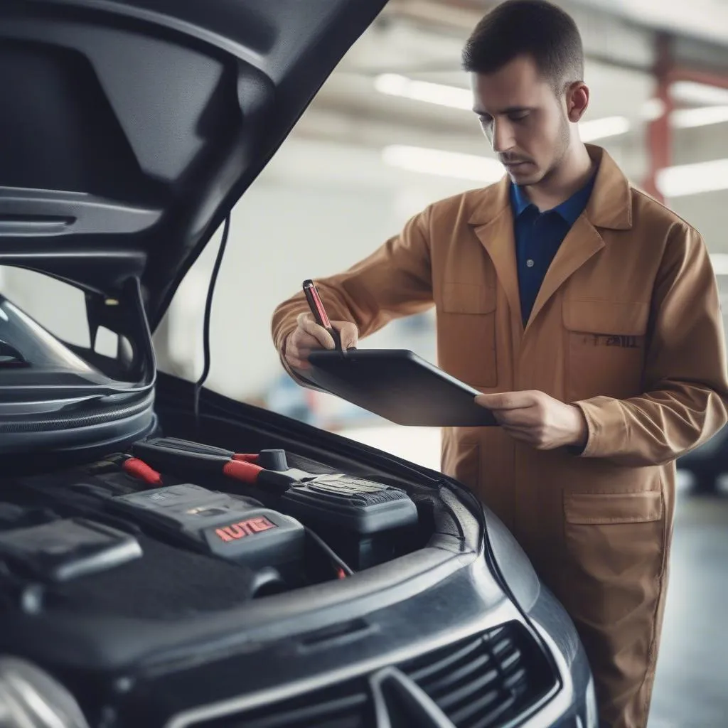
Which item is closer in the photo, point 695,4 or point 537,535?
point 537,535

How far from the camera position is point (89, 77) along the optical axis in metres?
1.15

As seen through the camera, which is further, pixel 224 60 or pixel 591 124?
pixel 591 124

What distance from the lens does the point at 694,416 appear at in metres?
1.19

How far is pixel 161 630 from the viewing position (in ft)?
2.36

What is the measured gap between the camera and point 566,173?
133cm

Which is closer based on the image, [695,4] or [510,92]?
[510,92]

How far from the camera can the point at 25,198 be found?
4.00 ft

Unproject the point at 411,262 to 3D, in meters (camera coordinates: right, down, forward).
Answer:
(0.08, -0.18, 1.49)

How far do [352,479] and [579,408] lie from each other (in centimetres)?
31

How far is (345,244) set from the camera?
7.97 m

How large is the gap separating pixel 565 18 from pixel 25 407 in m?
0.97

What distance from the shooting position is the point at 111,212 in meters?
1.31

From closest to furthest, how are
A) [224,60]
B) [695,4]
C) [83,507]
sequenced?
[83,507] → [224,60] → [695,4]

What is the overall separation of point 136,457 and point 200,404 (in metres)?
0.24

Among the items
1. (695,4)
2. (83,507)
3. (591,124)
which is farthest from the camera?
(591,124)

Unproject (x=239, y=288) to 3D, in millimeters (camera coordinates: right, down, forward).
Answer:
(-1074, -656, 7363)

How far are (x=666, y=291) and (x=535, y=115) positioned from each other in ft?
1.05

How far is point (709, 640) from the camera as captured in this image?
281cm

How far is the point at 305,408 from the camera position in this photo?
7105mm

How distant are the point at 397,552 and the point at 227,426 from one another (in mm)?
434

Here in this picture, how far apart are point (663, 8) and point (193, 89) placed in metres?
5.17

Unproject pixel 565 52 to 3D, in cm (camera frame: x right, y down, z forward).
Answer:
(30, -47, 127)
